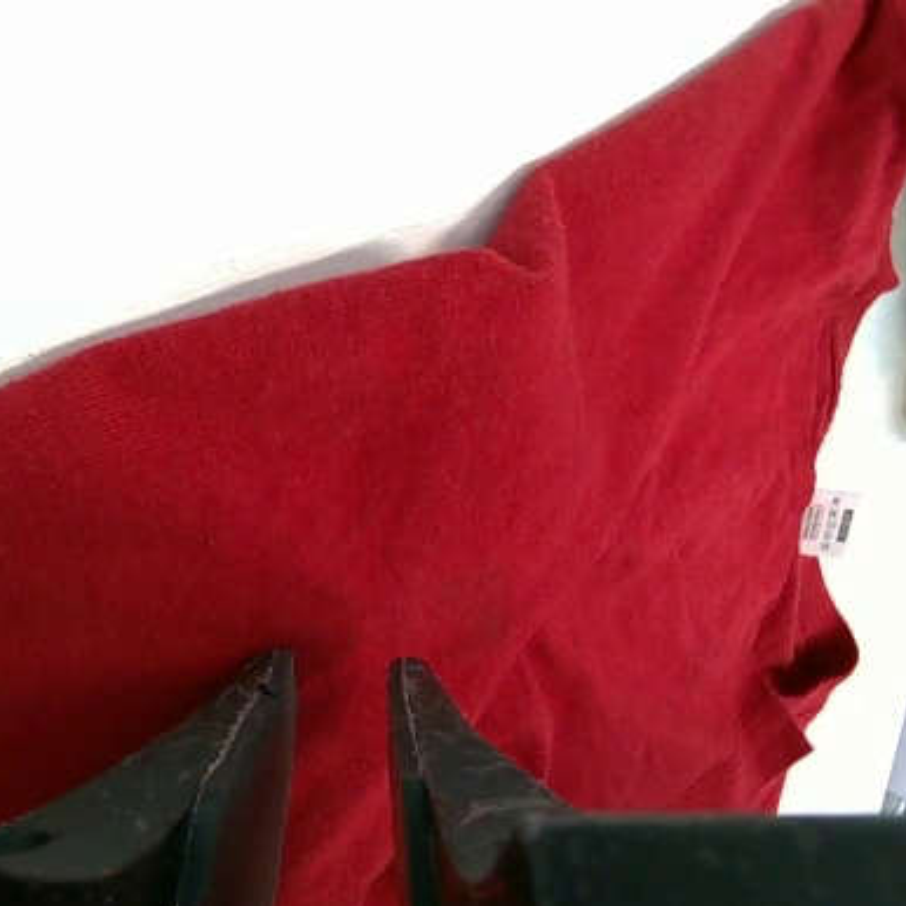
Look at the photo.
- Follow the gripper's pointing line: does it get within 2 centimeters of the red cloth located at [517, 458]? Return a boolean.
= False
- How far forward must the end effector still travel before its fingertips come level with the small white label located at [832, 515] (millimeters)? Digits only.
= 170
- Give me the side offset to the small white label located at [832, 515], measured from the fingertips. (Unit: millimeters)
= right 190
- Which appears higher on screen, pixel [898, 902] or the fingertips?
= The fingertips
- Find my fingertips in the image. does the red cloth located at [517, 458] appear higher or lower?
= Higher
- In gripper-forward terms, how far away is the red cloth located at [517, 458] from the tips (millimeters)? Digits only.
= 42
